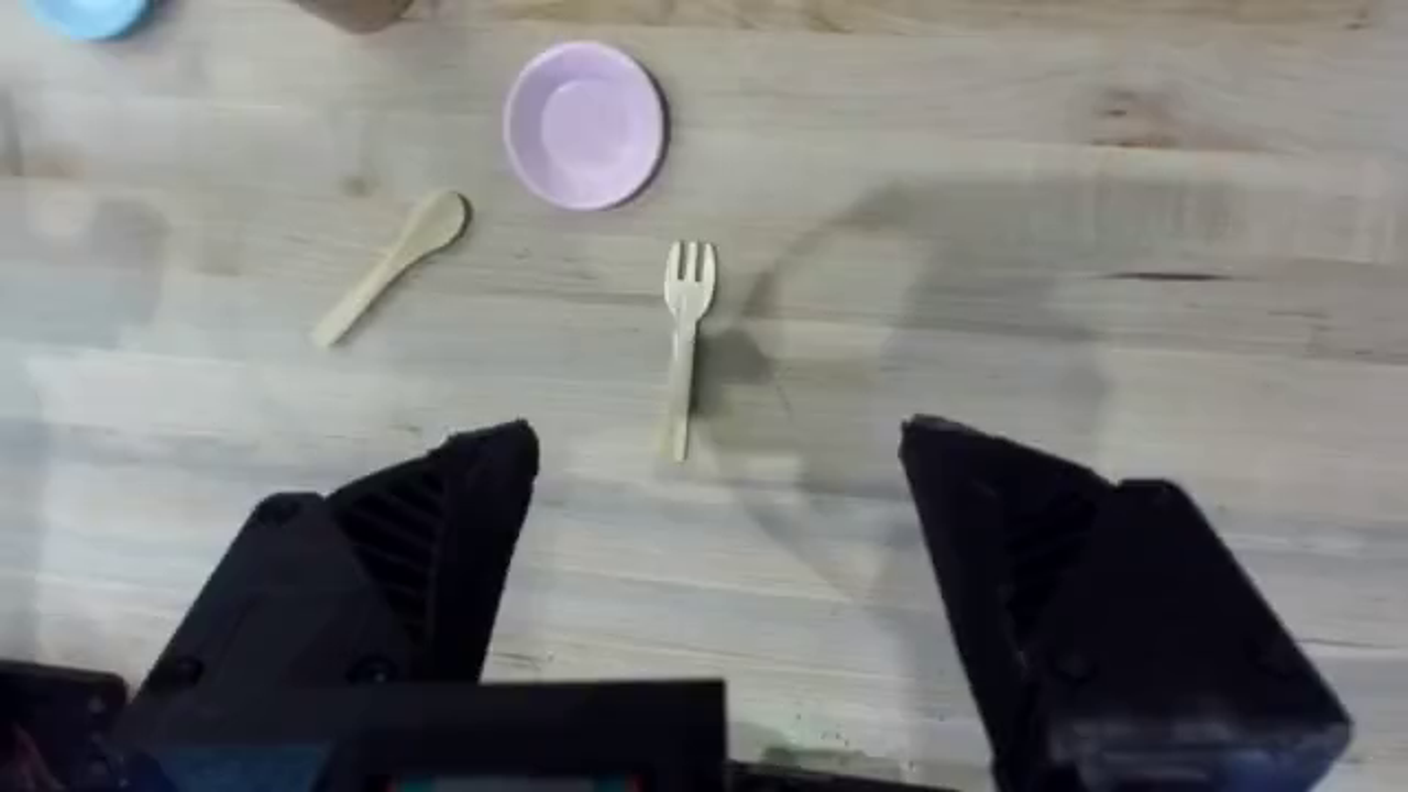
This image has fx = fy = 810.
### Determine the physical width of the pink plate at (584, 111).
0.079 meters

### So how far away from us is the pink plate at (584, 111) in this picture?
0.394 meters

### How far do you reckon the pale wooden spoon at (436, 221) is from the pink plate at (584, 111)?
0.095 meters

